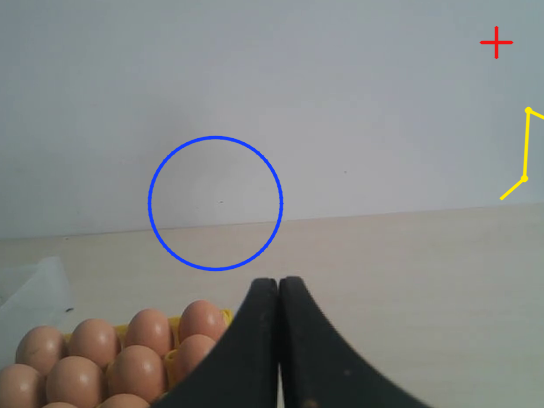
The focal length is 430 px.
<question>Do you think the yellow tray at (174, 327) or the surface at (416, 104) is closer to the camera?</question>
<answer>The yellow tray at (174, 327) is closer.</answer>
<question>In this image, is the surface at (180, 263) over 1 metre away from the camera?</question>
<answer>no</answer>
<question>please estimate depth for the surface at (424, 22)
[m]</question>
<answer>0.591 metres.</answer>
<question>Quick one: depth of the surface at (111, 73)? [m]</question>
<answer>I'd say 0.625 metres.</answer>
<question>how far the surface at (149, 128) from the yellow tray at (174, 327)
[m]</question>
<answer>My estimate is 0.364 metres.</answer>
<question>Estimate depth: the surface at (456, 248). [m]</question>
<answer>It's 0.604 metres away.</answer>
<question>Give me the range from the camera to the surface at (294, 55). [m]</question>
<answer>0.612 metres or so.</answer>
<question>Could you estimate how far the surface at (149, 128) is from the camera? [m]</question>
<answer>The camera is 0.661 metres from the surface at (149, 128).</answer>
